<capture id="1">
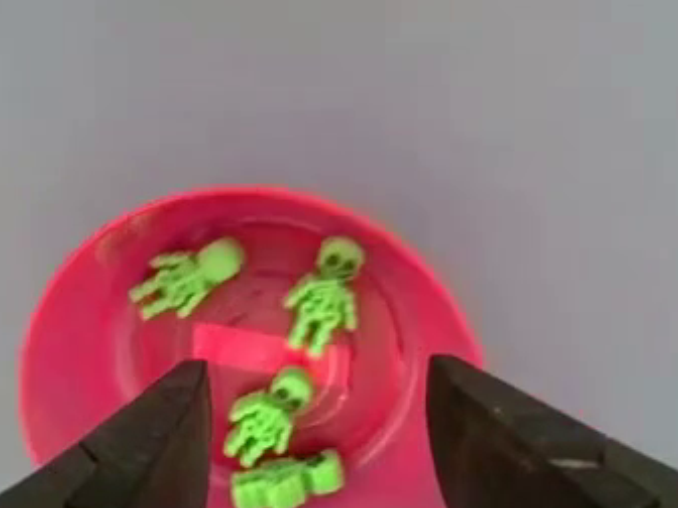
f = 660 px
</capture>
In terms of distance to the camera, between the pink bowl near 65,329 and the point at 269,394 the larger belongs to the point at 269,394.
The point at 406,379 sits 19.8 centimeters from the camera.
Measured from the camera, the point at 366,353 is 19.7 centimeters away.
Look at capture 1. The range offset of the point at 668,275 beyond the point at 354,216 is 4.8 centimeters.
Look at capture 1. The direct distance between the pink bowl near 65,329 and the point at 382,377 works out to 9.3 centimeters.
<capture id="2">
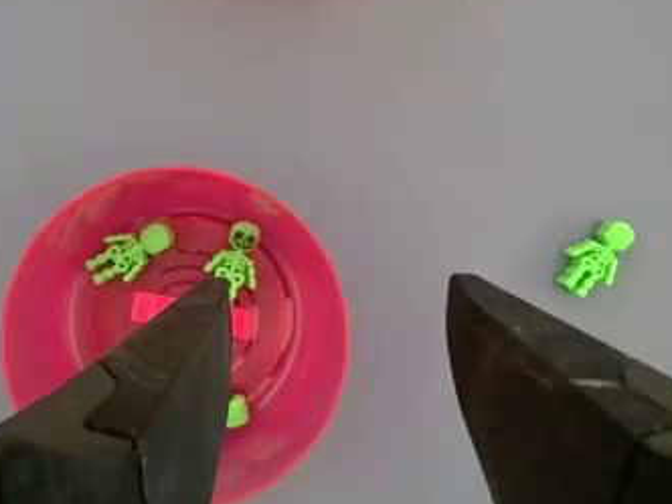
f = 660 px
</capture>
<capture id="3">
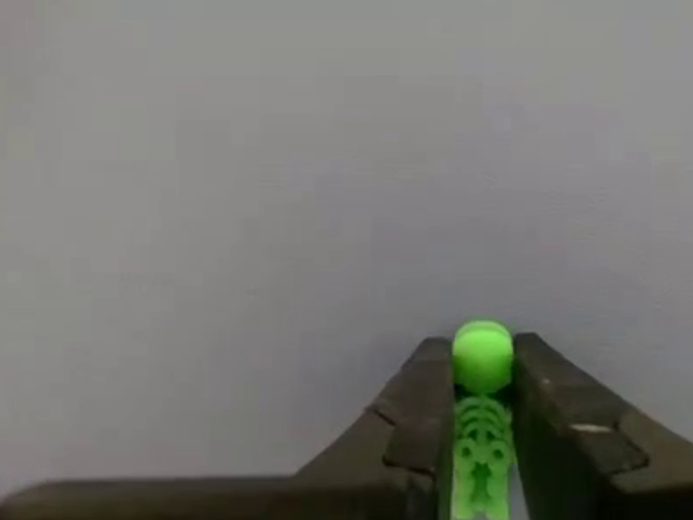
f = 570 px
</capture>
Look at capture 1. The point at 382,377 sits 19.9 centimeters from the camera.
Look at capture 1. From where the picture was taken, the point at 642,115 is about 18.4 centimeters away.
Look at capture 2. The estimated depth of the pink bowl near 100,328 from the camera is 25.6 centimeters.
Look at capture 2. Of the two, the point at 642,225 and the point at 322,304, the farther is the point at 642,225.
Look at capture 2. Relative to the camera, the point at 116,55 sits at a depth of 25.2 centimeters.
